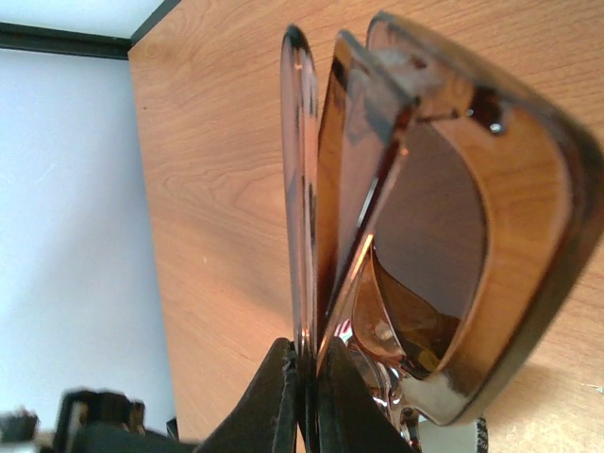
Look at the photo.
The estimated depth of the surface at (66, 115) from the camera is 58.6 cm.
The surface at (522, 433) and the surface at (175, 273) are 48.9 cm apart.
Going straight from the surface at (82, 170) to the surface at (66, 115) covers 8.9 cm.
